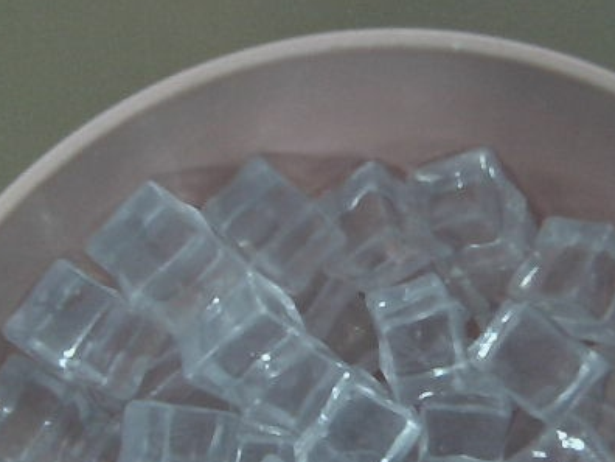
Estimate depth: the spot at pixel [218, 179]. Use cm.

About 16.6 cm

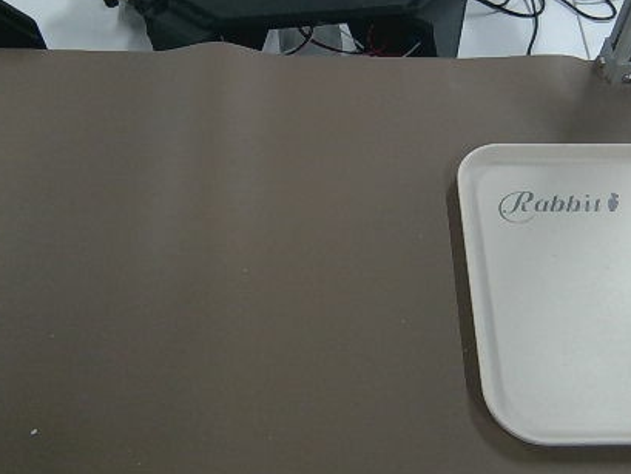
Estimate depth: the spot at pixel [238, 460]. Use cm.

About 41.3 cm

